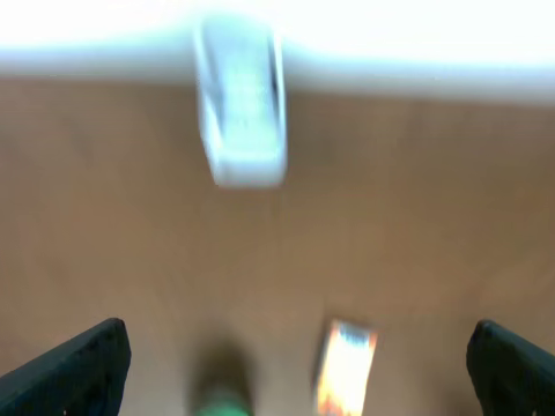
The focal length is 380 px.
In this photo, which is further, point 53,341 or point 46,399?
point 53,341

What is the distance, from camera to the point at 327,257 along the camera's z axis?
460 millimetres

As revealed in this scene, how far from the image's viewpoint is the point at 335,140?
0.508 metres

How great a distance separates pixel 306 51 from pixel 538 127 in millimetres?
394

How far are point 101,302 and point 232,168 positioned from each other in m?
0.210

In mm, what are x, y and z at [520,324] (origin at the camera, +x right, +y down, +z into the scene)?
(321, 153, 476)

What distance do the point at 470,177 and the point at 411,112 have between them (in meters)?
0.127

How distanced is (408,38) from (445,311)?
363 millimetres

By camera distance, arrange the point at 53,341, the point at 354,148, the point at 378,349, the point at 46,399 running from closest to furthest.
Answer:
1. the point at 46,399
2. the point at 53,341
3. the point at 378,349
4. the point at 354,148

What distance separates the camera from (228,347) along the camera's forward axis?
0.412m

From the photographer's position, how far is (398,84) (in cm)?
55.3

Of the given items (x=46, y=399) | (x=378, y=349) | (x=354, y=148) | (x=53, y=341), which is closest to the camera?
(x=46, y=399)

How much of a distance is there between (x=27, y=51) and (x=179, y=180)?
24.3 centimetres

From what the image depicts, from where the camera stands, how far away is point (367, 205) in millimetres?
489

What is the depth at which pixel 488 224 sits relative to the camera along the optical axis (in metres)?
0.511

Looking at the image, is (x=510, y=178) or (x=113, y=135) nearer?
(x=113, y=135)

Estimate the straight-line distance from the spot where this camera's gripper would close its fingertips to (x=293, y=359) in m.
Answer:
0.351

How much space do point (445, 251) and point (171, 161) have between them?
0.371 m

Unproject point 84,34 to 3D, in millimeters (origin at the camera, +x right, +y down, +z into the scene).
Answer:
(-224, -203, 446)

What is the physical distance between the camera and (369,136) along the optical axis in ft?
1.703

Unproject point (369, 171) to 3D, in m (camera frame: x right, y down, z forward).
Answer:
(0.125, -0.049, 0.503)

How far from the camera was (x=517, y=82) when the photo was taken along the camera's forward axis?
0.599 metres

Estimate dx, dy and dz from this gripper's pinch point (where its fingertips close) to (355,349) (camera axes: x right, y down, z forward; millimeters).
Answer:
(82, 120, 309)

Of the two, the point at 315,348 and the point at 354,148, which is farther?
the point at 354,148

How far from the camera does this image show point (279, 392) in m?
0.406

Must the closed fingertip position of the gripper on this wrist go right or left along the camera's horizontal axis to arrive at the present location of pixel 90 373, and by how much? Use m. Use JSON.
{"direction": "left", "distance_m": 0.045}

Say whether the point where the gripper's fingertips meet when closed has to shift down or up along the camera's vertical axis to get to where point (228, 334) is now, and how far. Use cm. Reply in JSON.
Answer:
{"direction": "down", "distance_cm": 10.5}
